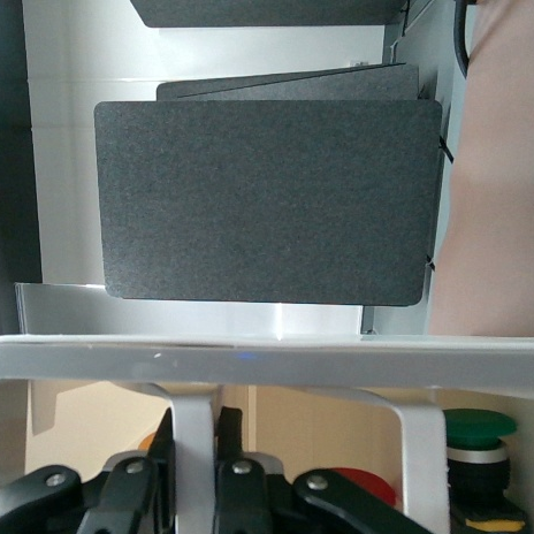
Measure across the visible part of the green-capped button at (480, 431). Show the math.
Real size ≈ 1.8 cm
Opposite edges: (480, 410), (480, 449)
Size in the image = 449 - 410 = 39 px
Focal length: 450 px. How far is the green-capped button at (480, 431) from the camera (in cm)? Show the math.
Depth = focal length · real size / size in the image = 450 · 1.8 / 39 = 20.8 cm
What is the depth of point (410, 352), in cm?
12.3
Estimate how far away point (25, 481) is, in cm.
11.0
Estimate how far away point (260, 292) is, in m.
2.669
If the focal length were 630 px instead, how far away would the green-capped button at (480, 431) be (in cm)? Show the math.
Depth = focal length · real size / size in the image = 630 · 1.8 / 39 = 29.1 cm
